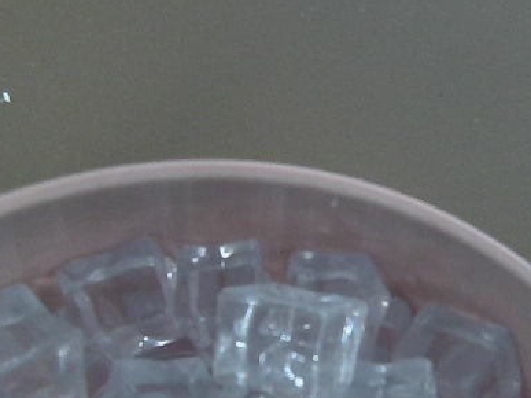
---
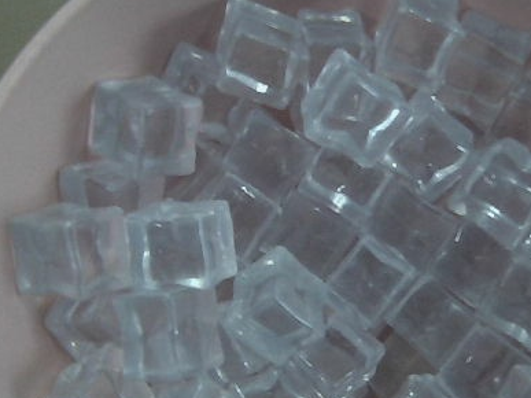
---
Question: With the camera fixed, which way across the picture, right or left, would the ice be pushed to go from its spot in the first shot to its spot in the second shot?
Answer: left

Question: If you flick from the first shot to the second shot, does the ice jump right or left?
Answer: left

